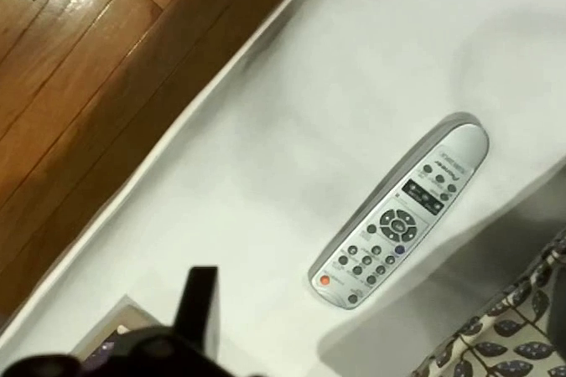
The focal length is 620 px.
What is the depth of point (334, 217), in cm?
45.6
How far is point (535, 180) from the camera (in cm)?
45.8
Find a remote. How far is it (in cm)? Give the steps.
Position in the image: (405, 207)
Edge pixels: (325, 298), (478, 122)
Span in the image = sqrt((478 - 325)^2 + (298 - 122)^2) = 233 px
Real span: about 17.0 cm
Depth = focal length * real span / span in the image = 620 * 17.0 / 233 = 45.2 cm
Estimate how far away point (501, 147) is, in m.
0.448
